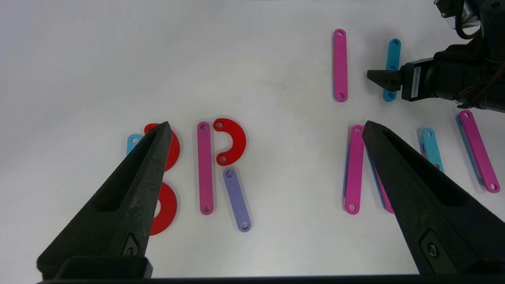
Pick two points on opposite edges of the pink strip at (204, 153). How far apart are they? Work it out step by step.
Actual span ~ 13.0 cm
Endpoints: (203, 121), (207, 214)
Apparent span = sqrt((207 - 203)**2 + (214 - 121)**2) = 93 px
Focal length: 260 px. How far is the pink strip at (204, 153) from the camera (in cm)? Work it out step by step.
Distance = focal length * actual span / apparent span = 260 * 13.0 / 93 = 36.3 cm
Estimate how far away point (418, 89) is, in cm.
34.2
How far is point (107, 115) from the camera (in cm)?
36.7
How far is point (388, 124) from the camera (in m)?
0.396
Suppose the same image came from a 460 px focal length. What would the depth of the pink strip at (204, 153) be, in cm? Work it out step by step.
Distance = focal length * actual span / apparent span = 460 * 13.0 / 93 = 64.3 cm
